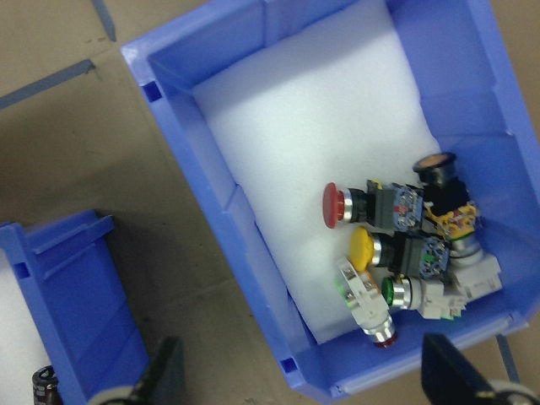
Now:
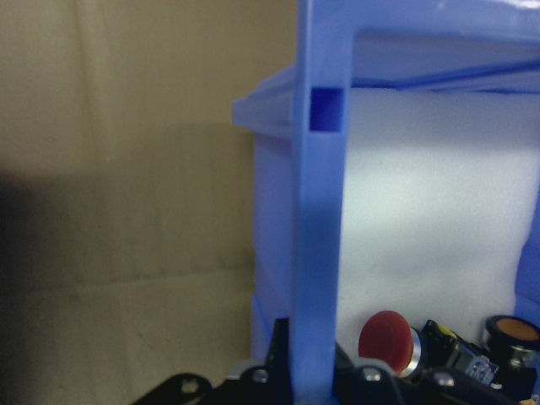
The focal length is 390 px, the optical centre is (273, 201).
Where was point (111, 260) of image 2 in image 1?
[213, 265]
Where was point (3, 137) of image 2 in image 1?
[125, 204]
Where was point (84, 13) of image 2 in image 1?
[146, 109]
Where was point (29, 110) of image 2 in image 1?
[134, 183]
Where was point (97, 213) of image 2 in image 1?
[194, 235]
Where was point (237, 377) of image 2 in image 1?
on the gripper
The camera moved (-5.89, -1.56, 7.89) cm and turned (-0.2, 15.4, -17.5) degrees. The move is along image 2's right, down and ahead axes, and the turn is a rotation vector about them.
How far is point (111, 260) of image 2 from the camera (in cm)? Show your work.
Same point in image 1: (213, 265)
Lens distortion: small
Without the rotation = (213, 265) rotated by (0.2, -15.4, 17.5) degrees = (81, 229)
Parallax in y = 229 - 260 = -31 px
Pixels from centre = 229 - 201 = 28 px
Depth = (focal length · move down - pixels from centre · move ahead) / parallax = (390 · (-1.56) - 28 · 7.89) / (-31) = (-608.4 - 220.92) / (-31) = -829.32 / (-31) = 26.8 cm
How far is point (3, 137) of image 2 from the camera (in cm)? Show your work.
Same point in image 1: (125, 204)
Lens distortion: small
Without the rotation = (125, 204) rotated by (0.2, -15.4, 17.5) degrees = (-3, 134)
Parallax in x = -3 - 3 = -6 px, too small to triangulate
Estimated depth ≈ 23.9 cm
